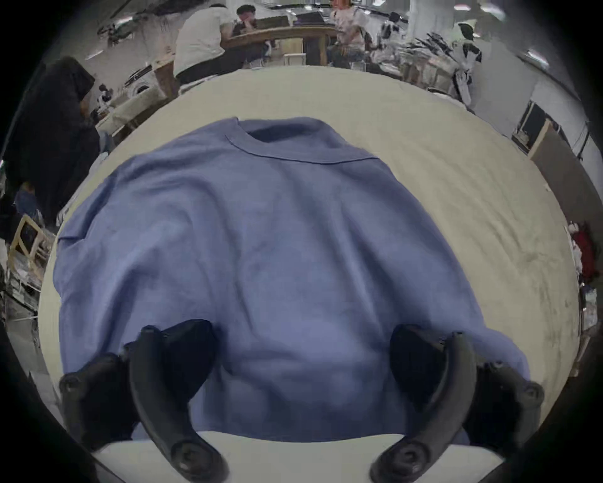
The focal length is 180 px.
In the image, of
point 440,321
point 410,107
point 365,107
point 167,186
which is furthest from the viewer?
point 410,107

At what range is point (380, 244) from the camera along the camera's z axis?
0.14m

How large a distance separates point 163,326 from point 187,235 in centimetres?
9.7

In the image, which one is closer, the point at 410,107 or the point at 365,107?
the point at 365,107

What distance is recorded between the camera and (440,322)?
114mm

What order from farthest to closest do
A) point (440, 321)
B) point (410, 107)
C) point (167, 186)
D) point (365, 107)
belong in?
point (410, 107), point (365, 107), point (167, 186), point (440, 321)

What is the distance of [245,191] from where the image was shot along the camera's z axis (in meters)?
0.17

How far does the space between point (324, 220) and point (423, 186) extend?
0.10 metres

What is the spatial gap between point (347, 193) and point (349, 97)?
241 mm

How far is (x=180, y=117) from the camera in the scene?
261 millimetres

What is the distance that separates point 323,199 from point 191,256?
139mm

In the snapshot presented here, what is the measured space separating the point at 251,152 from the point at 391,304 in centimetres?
22.0

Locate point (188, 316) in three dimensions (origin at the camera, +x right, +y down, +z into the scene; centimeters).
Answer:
(-10.5, 6.8, 13.4)

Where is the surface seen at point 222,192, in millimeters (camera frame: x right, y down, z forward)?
(-85, -53, 175)

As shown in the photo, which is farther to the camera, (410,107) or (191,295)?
(410,107)

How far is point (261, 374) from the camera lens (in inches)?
4.57

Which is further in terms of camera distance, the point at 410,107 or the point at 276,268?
the point at 410,107

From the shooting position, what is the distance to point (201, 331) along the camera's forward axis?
115 mm

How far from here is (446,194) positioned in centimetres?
13.2

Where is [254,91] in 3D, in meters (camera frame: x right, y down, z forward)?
(-0.103, -0.328, 0.291)

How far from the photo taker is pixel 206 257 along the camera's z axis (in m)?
0.15

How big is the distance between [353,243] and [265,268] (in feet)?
0.25

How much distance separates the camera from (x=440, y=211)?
123mm
